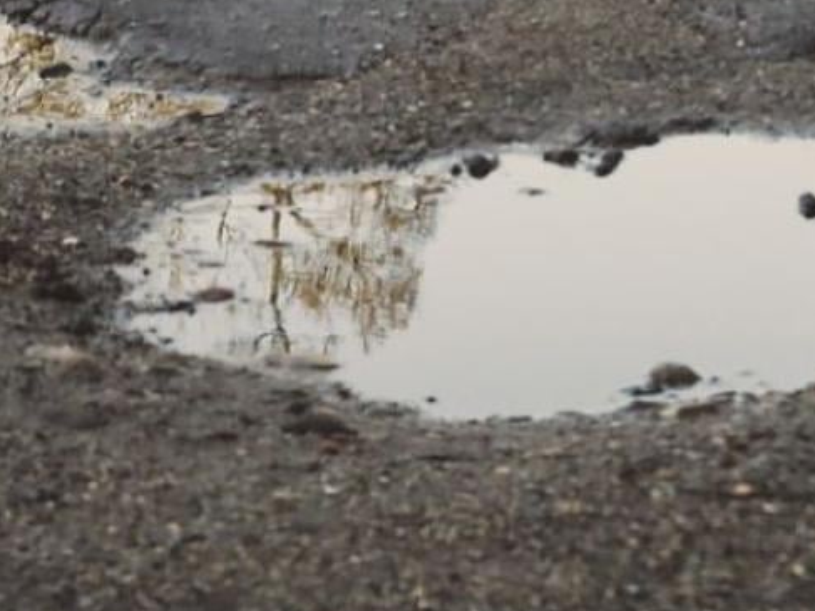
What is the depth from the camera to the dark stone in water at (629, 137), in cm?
789.1
